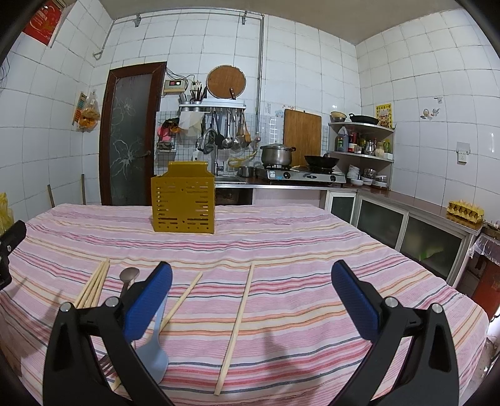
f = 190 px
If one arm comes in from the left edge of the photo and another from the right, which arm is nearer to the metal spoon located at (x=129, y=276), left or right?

Left

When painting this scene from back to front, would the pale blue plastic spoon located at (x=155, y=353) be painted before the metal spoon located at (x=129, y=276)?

No

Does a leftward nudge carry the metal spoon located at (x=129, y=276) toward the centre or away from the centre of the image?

Away from the centre

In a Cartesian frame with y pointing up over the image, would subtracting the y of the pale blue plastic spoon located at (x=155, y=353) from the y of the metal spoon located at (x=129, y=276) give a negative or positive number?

Positive

